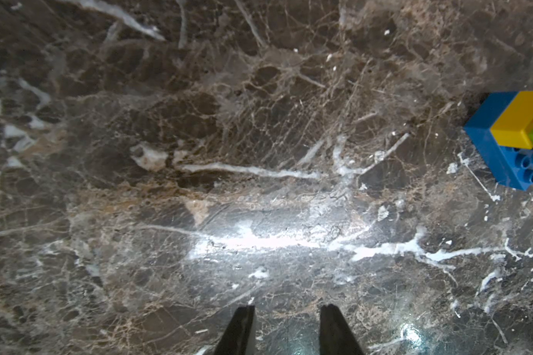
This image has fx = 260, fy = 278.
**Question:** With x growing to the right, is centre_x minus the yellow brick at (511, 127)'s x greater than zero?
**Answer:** no

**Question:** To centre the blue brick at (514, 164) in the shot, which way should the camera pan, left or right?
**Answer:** right

